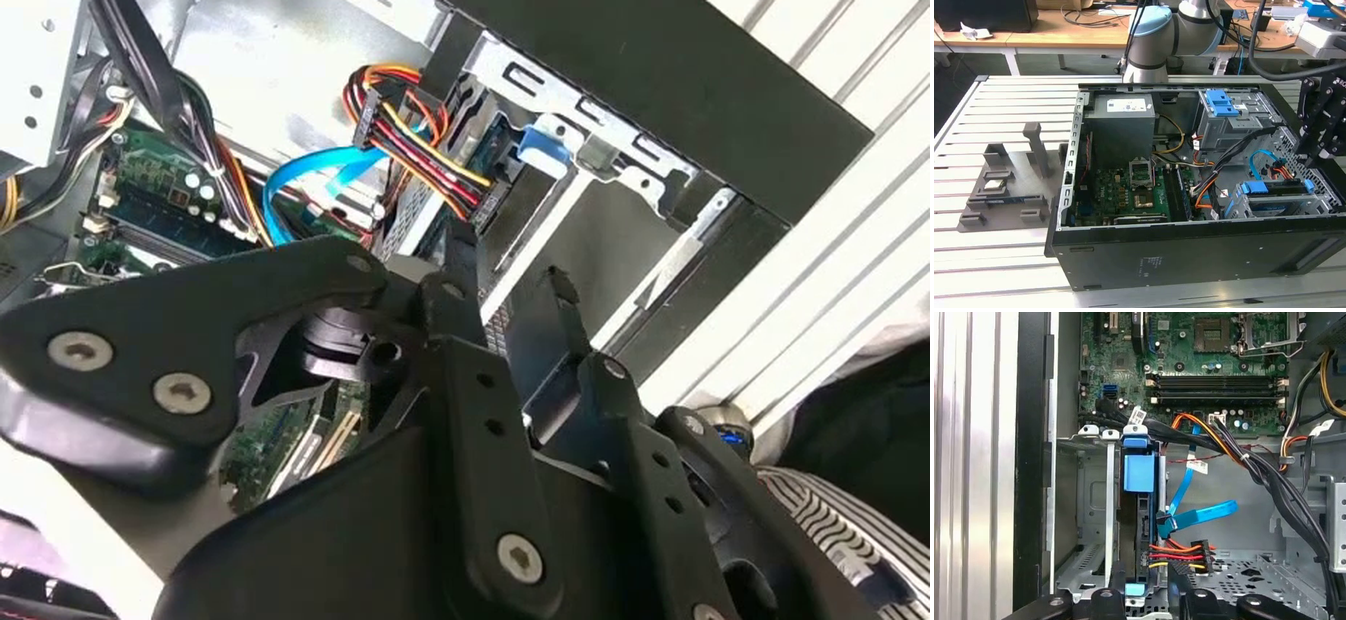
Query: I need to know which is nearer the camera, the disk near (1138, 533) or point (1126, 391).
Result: The disk near (1138, 533).
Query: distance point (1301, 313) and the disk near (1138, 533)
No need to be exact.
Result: About 29 cm.
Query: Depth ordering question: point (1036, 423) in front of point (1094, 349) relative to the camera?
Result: Yes.
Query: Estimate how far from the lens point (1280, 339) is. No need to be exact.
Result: About 34 cm.
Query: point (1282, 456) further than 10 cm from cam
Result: Yes.
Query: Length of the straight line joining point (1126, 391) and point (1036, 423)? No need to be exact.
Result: About 17 cm.
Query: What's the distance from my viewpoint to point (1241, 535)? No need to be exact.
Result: About 36 cm.
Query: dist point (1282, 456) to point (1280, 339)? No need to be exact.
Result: About 14 cm.
